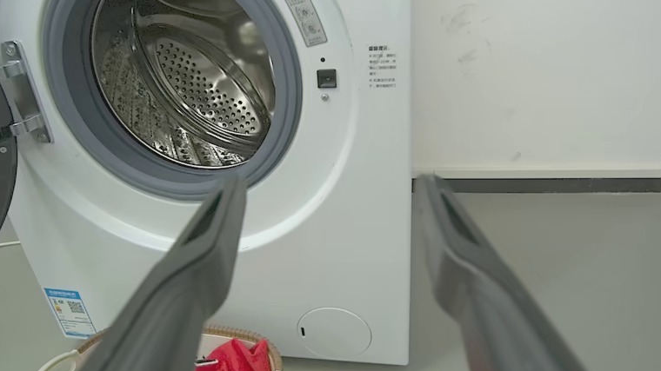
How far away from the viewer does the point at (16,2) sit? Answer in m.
about 0.511 m
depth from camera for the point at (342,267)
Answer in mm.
about 608 mm
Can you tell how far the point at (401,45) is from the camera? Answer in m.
about 0.450 m
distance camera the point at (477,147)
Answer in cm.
about 113.6 cm
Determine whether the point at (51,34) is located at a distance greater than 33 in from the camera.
no
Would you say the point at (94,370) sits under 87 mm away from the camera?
yes
